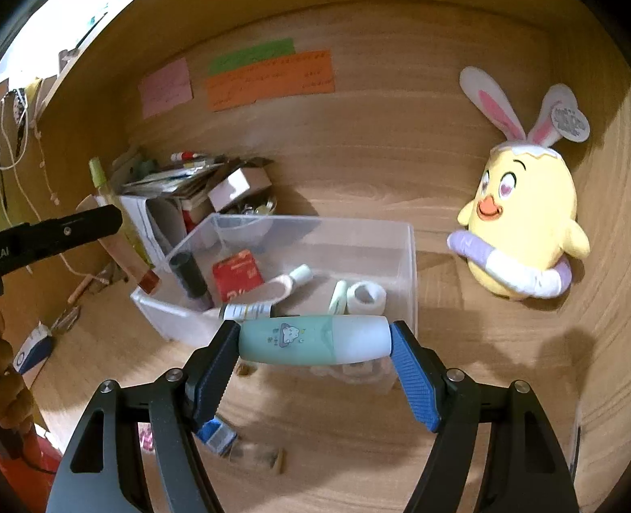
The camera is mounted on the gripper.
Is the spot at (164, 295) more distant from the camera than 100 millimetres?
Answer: yes
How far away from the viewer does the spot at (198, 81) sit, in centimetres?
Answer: It's about 30.4 centimetres away.
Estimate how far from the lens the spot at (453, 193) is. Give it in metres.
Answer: About 0.317 metres.
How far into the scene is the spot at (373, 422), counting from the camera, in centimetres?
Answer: 16.4 centimetres or so.
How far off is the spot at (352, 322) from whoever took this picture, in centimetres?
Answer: I'd say 11.1 centimetres.
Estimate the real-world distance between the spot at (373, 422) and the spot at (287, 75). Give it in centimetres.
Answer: That's roughly 41.3 centimetres.
